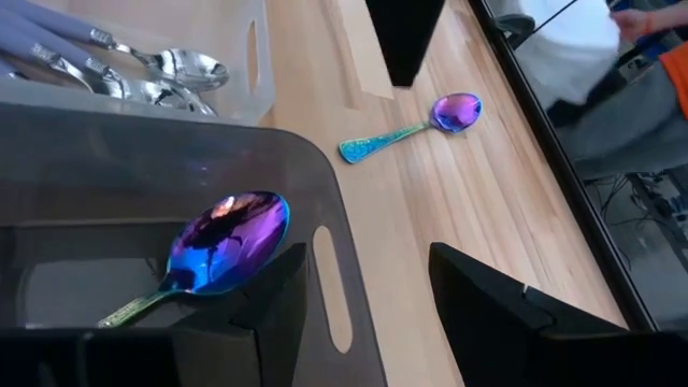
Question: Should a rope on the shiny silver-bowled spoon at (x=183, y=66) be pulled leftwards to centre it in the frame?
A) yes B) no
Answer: B

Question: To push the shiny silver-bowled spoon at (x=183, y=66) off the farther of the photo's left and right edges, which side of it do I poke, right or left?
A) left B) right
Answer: A

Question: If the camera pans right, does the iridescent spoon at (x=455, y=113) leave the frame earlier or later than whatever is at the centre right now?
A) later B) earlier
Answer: A

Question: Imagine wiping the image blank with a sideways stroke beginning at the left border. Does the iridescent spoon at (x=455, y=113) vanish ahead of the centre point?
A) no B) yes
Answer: A

